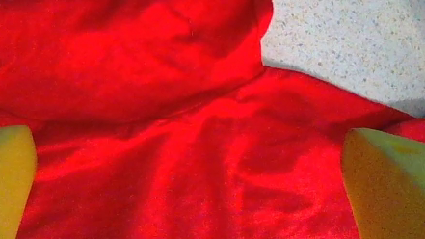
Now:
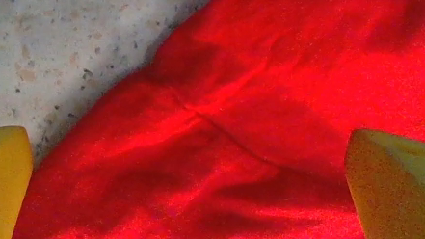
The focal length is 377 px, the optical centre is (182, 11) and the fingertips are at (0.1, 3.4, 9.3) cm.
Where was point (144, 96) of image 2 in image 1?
out of view
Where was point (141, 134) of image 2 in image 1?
out of view
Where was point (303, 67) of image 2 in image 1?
[41, 53]
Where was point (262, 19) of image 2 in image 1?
[5, 28]
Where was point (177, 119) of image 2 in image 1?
out of view
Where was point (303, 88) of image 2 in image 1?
[46, 66]
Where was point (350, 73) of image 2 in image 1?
[74, 49]
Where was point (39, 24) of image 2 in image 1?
out of view
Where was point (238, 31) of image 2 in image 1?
out of view
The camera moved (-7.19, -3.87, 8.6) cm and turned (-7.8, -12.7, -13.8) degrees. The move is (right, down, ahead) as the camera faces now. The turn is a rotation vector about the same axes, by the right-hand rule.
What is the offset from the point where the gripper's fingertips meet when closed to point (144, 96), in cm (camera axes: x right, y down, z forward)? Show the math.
Match in image 1: out of view, so can't triangulate
Depth ≈ 12.0 cm
Right of the camera = (x - centre x) * depth / focal length = (144 - 182) * 12.0 / 377 = -1.2 cm
Down from the camera = (y - centre y) * depth / focal length = (96 - 11) * 12.0 / 377 = 2.7 cm
Offset = (right, down, depth) - fingertips = (-1.2, 2.7, 12.0) - (0.1, 3.4, 9.3) = (-1.3, -0.7, 2.7) cm
Between the fingers? no
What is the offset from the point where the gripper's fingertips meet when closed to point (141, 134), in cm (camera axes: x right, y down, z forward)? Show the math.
Match in image 1: out of view, so can't triangulate
Depth ≈ 12.1 cm
Right of the camera = (x - centre x) * depth / focal length = (141 - 182) * 12.1 / 377 = -1.3 cm
Down from the camera = (y - centre y) * depth / focal length = (134 - 11) * 12.1 / 377 = 3.9 cm
Offset = (right, down, depth) - fingertips = (-1.3, 3.9, 12.1) - (0.1, 3.4, 9.3) = (-1.4, 0.5, 2.8) cm
Between the fingers? no
